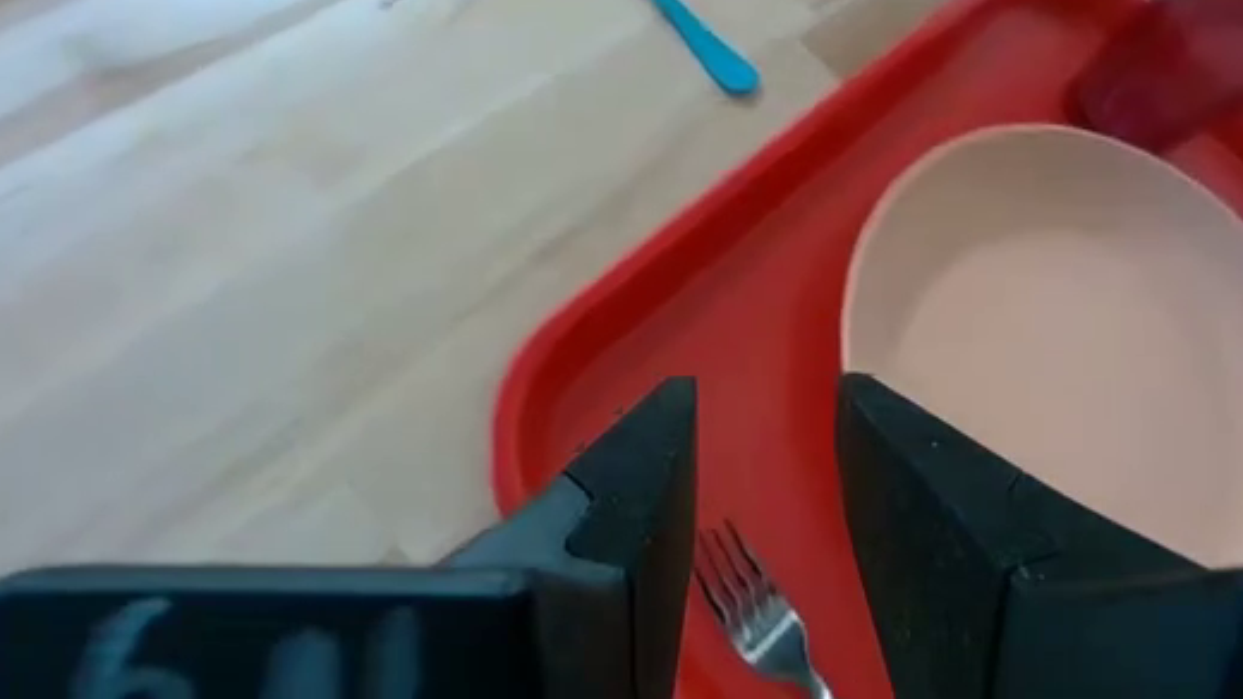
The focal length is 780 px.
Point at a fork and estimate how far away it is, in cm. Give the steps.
Location: (760, 621)
Endpoints: (732, 639), (785, 603)
Apparent span = √((785 − 732)² + (639 − 603)²) = 64 px
Physical span ≈ 2.4 cm
Depth = focal length × physical span / apparent span = 780 × 2.4 / 64 = 29.2 cm
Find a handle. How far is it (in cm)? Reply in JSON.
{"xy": [729, 68], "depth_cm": 39.0}
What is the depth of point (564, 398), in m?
0.308
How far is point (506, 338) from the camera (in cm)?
31.6
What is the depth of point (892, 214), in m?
0.341
